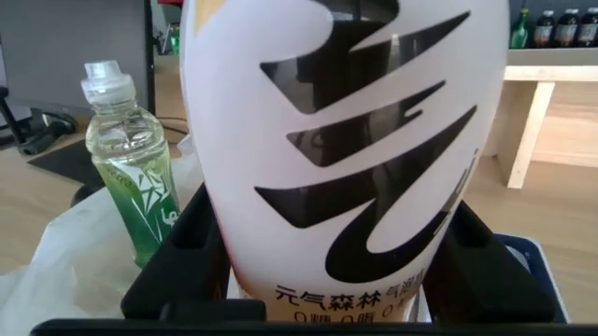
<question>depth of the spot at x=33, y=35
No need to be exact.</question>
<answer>0.62 m.</answer>
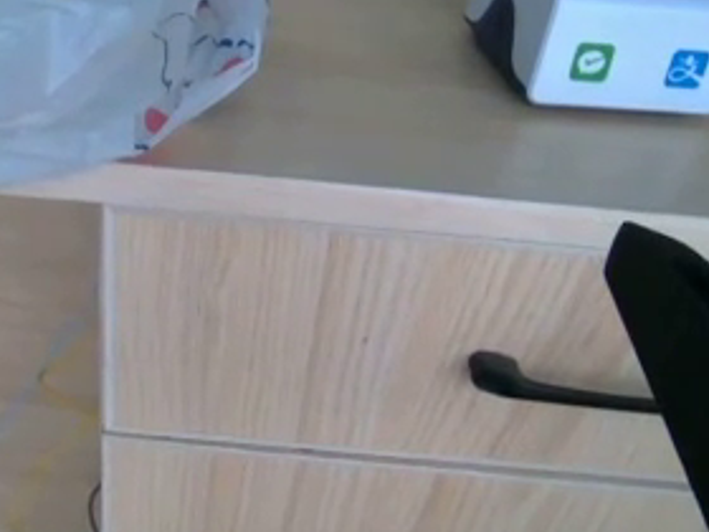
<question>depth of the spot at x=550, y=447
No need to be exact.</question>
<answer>0.42 m.</answer>
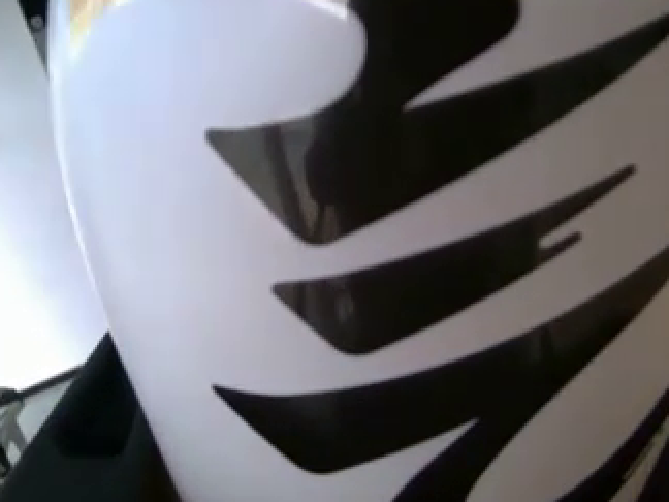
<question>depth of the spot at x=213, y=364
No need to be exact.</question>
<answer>0.06 m.</answer>
